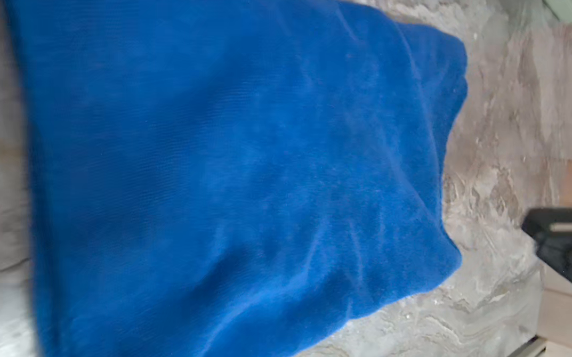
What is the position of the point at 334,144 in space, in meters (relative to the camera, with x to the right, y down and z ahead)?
(0.023, -0.016, 0.194)

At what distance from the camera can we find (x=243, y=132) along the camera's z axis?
0.151 meters

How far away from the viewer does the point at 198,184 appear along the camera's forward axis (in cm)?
13.8

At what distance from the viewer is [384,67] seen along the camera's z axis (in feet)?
0.718

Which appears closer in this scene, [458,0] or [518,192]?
[458,0]

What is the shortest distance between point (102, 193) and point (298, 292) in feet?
0.364

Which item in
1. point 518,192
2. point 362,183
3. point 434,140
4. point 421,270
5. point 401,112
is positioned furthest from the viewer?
point 518,192

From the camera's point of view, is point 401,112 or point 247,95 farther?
point 401,112

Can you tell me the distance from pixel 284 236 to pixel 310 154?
0.131 ft

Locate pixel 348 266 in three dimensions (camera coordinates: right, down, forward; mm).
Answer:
(33, 47, 212)

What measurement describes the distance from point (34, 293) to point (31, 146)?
0.048 meters

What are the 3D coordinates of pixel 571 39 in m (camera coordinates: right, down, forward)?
(0.354, -0.164, 0.549)

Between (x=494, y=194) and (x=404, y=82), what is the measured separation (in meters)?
0.247

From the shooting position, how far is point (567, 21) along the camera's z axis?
488 mm

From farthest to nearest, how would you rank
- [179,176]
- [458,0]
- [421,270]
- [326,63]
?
[458,0], [421,270], [326,63], [179,176]

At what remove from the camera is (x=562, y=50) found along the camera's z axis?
1.728 feet

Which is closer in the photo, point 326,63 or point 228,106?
point 228,106

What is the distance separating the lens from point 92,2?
4.10 inches

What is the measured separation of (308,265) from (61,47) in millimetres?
141

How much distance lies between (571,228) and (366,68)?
0.599 ft

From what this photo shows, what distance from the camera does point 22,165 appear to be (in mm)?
105

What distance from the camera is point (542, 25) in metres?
0.461

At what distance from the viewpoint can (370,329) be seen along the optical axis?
277mm
